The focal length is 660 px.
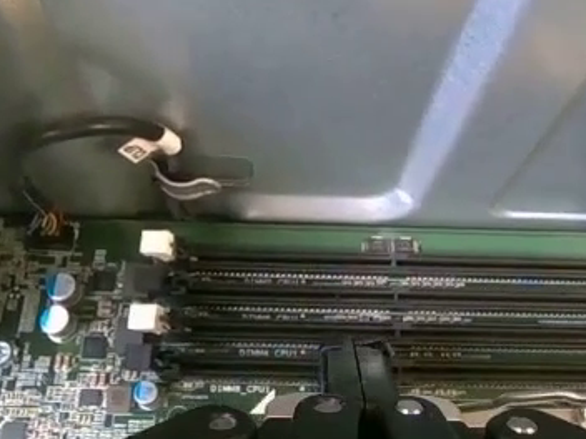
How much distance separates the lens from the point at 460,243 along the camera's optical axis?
200 millimetres

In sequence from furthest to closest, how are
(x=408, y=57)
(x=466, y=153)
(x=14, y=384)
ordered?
(x=14, y=384), (x=466, y=153), (x=408, y=57)

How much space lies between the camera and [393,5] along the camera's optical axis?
115mm

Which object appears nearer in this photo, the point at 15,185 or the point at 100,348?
the point at 15,185

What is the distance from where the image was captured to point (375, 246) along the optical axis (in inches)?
7.86

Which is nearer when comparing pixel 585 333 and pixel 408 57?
pixel 408 57

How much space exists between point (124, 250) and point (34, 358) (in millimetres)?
38

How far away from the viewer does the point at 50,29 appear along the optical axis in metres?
0.122

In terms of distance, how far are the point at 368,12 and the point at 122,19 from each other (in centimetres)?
4.6

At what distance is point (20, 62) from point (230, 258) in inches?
3.43

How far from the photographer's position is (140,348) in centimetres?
17.0

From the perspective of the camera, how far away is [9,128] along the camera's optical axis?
15.2 cm

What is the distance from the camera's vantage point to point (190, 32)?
124mm

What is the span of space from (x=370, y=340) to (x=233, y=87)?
8.5 centimetres

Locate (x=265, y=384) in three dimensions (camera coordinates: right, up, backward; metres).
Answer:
(-0.008, -0.045, -0.185)

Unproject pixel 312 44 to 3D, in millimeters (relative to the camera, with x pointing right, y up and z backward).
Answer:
(4, 35, -127)

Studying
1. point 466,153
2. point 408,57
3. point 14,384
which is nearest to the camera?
point 408,57

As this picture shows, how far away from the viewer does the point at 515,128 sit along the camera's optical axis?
0.149 m

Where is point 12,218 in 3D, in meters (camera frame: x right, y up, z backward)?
(-0.085, 0.000, -0.200)

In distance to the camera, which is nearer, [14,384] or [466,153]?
[466,153]

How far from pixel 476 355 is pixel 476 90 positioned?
8.6cm

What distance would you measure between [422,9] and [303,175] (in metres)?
0.075

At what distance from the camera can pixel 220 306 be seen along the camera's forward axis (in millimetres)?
192
